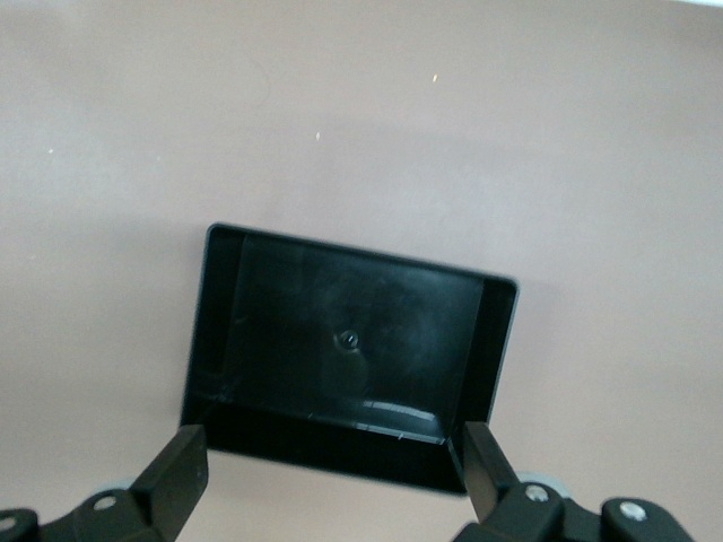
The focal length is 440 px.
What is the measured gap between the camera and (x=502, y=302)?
495 mm

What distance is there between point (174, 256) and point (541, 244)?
0.452 metres

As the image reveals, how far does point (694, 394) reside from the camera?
0.544 metres

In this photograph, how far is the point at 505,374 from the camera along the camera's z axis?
549 millimetres

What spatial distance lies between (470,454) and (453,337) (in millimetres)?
414

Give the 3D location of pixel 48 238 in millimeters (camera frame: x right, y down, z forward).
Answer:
(-396, -43, 542)

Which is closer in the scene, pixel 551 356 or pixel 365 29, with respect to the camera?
pixel 365 29

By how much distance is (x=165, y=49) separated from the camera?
0.519 meters

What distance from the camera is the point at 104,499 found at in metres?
0.104

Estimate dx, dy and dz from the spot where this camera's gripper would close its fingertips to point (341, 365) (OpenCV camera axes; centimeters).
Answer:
(-1.8, 5.7, 38.7)

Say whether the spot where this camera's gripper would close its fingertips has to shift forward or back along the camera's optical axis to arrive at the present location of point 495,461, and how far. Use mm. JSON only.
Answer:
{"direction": "back", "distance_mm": 44}

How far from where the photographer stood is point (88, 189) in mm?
536

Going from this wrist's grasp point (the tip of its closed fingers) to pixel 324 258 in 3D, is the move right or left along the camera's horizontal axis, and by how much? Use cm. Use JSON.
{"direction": "left", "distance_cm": 3.7}

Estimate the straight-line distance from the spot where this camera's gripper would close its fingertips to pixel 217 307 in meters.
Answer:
0.377

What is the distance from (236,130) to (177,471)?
0.473m

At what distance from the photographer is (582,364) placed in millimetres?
544

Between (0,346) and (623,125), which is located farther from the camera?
(0,346)

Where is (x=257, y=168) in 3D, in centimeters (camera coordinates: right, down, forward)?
(-13.0, -12.6, 53.0)

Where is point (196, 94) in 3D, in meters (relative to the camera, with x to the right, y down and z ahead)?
(-0.203, -0.215, 0.524)

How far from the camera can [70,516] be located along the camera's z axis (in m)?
0.100

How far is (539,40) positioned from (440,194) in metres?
0.212

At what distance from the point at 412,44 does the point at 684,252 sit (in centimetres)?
41.2

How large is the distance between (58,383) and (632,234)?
747mm

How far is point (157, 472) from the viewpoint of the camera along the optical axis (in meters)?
0.118
